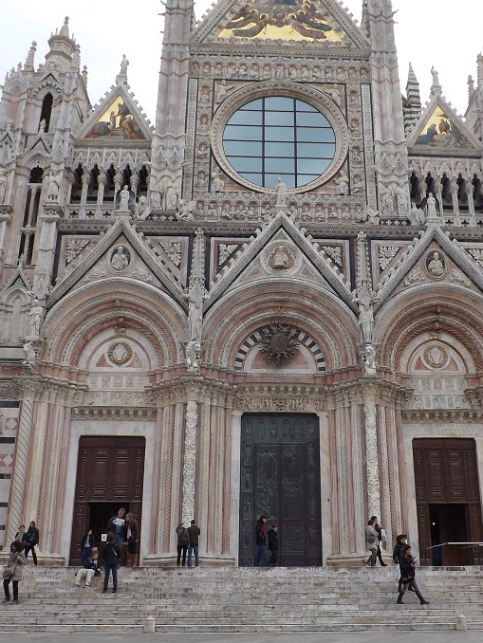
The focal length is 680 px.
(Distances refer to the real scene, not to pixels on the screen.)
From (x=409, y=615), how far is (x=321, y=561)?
7909 mm

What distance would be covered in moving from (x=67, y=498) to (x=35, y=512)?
1.32m

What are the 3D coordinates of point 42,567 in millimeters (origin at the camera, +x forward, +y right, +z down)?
(18166, -5325, 6592)

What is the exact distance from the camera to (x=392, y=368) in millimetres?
21454

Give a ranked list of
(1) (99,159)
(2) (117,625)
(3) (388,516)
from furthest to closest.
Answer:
(1) (99,159)
(3) (388,516)
(2) (117,625)

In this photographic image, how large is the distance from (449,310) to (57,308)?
12811 millimetres

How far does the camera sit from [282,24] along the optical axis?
28016mm

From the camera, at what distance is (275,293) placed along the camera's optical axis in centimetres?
2236

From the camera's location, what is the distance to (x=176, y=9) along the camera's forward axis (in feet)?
91.3

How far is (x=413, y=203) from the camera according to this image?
2487 centimetres

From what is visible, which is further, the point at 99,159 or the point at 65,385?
the point at 99,159

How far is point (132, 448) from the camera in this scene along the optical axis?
2141 cm

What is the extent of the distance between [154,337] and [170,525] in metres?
6.11

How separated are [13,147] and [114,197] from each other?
3.98 m

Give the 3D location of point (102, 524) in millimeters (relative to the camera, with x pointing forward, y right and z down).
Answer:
(21184, -4353, 6365)

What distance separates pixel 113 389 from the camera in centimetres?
2187

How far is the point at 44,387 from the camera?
819 inches

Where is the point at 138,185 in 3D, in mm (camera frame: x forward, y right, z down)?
(25126, -3770, -4969)

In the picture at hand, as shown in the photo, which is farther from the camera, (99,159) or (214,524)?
(99,159)

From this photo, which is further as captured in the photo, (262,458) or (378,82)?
(378,82)

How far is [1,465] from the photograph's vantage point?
20.3 meters

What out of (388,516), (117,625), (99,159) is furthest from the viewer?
(99,159)

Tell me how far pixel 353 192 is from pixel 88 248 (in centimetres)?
974
